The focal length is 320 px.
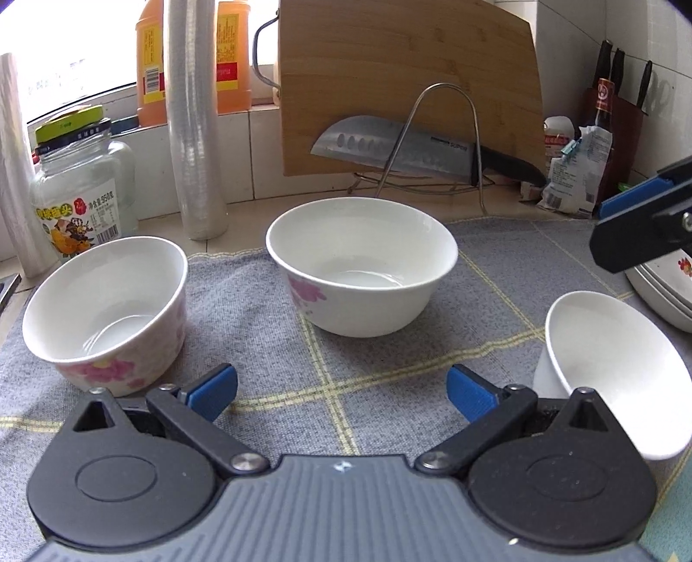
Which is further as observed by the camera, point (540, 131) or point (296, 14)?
point (540, 131)

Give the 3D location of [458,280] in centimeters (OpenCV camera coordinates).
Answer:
(9.1, -0.7, 24.5)

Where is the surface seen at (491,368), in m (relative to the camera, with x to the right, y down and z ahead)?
(0.088, 0.047, 0.175)

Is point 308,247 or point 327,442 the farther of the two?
point 308,247

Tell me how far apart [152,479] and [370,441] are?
0.111 meters

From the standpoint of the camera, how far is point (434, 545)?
0.120 ft

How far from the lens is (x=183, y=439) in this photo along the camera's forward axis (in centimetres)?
6.7

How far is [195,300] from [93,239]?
127 millimetres

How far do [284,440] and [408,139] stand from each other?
0.897 ft

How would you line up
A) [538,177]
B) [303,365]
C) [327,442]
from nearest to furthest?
[327,442] < [303,365] < [538,177]

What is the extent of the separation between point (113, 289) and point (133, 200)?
132 mm

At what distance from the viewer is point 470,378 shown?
11.7 centimetres

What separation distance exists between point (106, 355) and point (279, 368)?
0.093 metres

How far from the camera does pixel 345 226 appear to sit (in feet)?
0.750

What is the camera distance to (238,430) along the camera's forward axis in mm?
137

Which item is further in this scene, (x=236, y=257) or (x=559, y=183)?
(x=559, y=183)

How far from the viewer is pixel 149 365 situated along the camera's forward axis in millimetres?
134

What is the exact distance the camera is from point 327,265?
22.7cm

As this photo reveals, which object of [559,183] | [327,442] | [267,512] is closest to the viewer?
[267,512]

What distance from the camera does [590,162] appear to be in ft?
1.179

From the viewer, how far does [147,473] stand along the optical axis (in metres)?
0.047

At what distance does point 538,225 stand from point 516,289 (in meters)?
0.173

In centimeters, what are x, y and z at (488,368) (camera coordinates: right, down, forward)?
(8.6, 4.7, 17.5)
